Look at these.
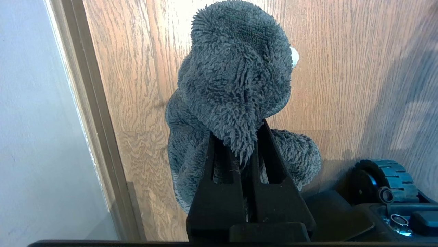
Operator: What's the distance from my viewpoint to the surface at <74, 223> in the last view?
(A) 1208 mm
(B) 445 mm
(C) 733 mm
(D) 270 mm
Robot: (B)
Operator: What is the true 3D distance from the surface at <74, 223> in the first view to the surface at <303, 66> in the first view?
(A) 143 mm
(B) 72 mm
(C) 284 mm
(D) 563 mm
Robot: (D)
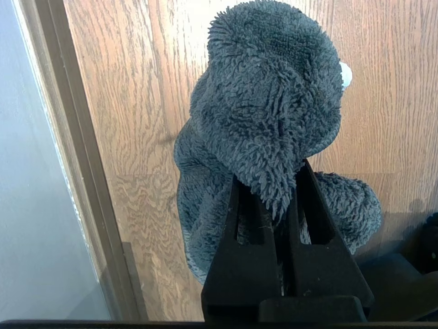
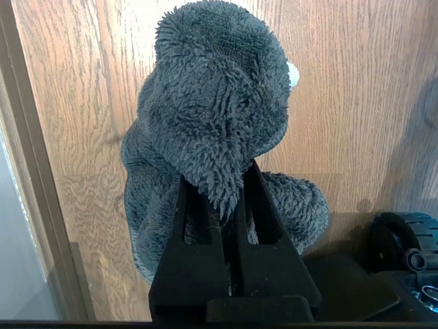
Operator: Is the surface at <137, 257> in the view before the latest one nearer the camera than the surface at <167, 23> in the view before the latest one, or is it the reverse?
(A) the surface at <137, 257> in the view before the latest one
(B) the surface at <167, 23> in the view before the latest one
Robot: (B)
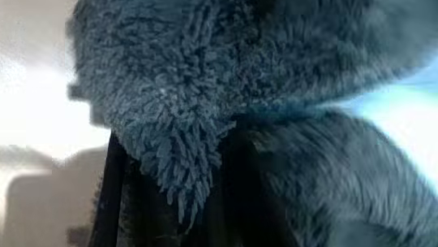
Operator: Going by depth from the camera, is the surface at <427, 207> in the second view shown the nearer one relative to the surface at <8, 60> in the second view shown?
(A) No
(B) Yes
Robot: (A)
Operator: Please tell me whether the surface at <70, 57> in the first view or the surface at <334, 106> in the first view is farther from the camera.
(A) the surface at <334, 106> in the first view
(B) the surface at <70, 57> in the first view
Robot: (A)
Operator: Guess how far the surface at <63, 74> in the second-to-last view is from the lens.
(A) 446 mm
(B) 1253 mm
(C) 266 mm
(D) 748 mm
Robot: (A)
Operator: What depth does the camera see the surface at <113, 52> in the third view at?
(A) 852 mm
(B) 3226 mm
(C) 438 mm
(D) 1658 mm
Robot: (C)
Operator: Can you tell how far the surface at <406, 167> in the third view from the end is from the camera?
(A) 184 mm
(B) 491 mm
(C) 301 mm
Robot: (B)
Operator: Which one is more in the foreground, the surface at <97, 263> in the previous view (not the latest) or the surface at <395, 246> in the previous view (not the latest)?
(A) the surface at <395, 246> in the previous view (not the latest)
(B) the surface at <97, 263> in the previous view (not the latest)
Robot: (A)
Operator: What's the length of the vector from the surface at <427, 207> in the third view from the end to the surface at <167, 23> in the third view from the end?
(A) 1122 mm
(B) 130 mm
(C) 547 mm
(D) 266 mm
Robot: (C)
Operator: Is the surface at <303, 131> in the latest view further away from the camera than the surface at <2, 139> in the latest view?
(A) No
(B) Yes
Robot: (A)
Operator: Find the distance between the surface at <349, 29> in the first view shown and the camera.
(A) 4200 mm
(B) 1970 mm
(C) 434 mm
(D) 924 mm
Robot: (C)
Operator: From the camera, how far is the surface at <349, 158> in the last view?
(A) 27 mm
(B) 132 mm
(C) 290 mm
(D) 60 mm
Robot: (B)
